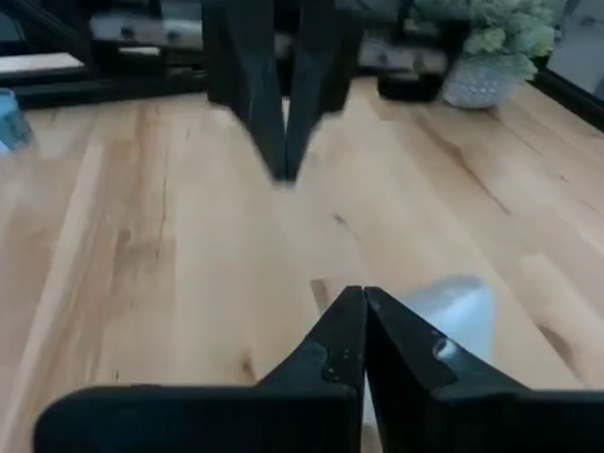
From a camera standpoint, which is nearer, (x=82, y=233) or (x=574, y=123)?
(x=82, y=233)

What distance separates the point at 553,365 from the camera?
0.230 metres

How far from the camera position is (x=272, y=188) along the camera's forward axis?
0.363 metres

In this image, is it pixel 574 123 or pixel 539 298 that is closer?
pixel 539 298

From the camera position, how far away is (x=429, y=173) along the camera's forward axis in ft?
1.233

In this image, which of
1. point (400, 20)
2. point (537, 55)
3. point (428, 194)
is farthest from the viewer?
point (537, 55)

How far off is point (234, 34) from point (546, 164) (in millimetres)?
342

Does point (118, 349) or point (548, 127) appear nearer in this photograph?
point (118, 349)

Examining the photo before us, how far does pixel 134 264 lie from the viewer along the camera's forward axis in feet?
0.985

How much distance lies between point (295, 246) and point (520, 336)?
0.164 metres

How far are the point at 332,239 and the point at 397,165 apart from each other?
0.119 meters

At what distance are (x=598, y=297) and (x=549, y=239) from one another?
2.26 inches

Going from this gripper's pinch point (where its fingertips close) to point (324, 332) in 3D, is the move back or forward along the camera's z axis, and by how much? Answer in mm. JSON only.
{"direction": "back", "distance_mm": 32}

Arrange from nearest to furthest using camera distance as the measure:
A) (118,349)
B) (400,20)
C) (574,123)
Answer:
(400,20), (118,349), (574,123)

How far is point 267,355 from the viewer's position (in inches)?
9.54

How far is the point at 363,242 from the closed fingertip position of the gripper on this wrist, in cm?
20.4

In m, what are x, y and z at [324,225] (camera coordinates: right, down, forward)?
(0.018, 0.000, 0.326)

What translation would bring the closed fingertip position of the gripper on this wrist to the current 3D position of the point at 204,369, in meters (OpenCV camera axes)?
(-0.073, 0.063, 0.130)

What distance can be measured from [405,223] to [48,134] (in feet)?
1.244

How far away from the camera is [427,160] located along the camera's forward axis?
15.36 inches

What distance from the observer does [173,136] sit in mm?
432

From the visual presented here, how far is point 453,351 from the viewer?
6.8 centimetres

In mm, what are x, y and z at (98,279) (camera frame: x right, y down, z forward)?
(-141, 37, 290)

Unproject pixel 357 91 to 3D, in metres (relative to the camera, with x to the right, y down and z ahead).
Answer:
(0.070, -0.168, 0.505)

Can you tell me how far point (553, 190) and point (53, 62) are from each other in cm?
61.9

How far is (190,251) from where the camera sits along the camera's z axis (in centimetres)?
30.8

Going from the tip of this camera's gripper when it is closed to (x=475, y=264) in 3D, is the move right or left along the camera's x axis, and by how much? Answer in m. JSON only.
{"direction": "right", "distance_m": 0.109}
